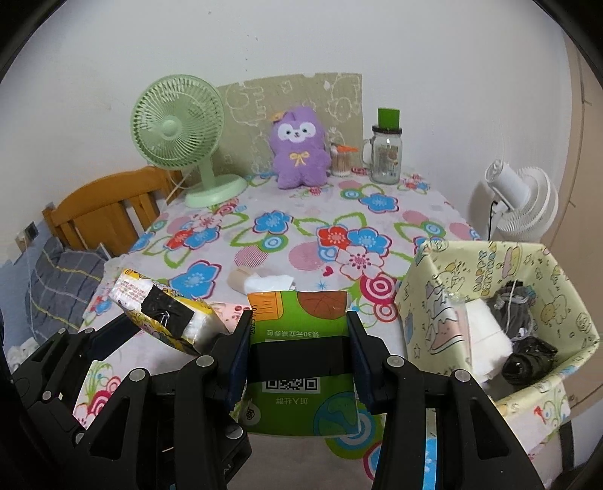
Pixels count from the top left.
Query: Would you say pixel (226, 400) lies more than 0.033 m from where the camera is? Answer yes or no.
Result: yes
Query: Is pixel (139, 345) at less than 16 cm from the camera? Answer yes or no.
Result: no
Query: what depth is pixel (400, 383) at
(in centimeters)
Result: Maybe 6.3 cm.
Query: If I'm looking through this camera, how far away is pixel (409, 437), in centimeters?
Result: Roughly 4.2 cm from the viewpoint.
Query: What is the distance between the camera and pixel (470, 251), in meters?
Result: 0.177 m from the camera.
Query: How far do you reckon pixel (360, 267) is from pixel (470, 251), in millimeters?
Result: 155 mm or so.
